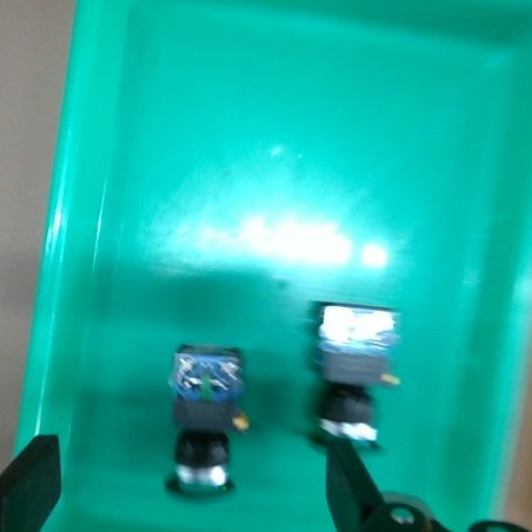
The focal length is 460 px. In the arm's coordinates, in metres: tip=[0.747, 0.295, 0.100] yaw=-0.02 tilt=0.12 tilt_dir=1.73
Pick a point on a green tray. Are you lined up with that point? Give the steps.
Green tray: at (267, 159)
Where the gripper would land: (208, 402)
Error right in the picture ≈ 0.033 m
Error up in the picture ≈ 0.129 m
Picture right, in the arm's axes = (cos(yaw), sin(yaw)) = (cos(-0.02), sin(-0.02)) = (1.000, -0.020)
Picture up, in the arm's axes = (-sin(yaw), cos(yaw)) = (0.020, 1.000)
Move = error right * picture right + error up * picture up = 0.033 * (1.000, -0.020) + 0.129 * (0.020, 1.000) = (0.036, 0.128) m
Goal = tip + move = (0.747, 0.295) + (0.036, 0.128) = (0.783, 0.423) m
Distance to move = sqrt(0.036^2 + 0.128^2) = 0.133 m
Lined up (within 0.02 m)? 0.133 >= 0.02, so no
